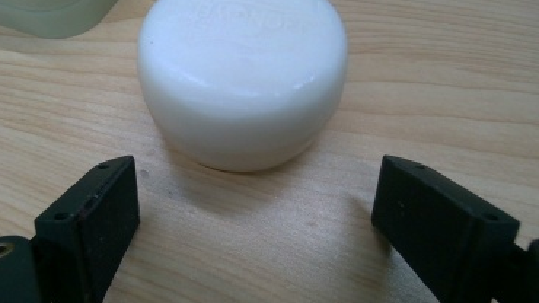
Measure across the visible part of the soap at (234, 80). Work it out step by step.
Actual size ≈ 5.8 cm
Edges: (140, 80), (344, 80)
Size in pixels = 344 - 140 = 204 px
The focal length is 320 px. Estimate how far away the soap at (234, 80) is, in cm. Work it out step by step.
Distance = focal length · actual size / size in pixels = 320 · 5.8 / 204 = 9.1 cm
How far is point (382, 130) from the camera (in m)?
0.12
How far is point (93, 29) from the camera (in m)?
0.15
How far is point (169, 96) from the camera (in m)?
0.09
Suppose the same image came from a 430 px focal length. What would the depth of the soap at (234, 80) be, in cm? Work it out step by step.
Distance = focal length · actual size / size in pixels = 430 · 5.8 / 204 = 12.2 cm
